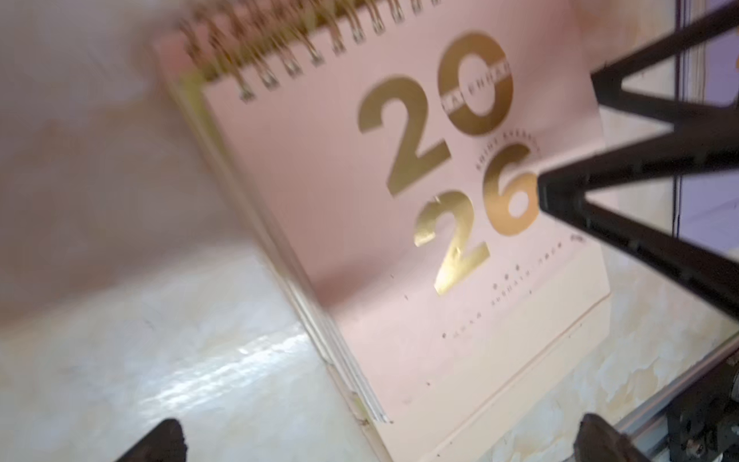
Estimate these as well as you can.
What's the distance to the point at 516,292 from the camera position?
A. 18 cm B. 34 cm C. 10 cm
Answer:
A
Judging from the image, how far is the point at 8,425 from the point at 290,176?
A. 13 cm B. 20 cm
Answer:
A
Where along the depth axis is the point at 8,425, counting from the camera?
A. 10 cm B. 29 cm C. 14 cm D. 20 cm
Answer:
C
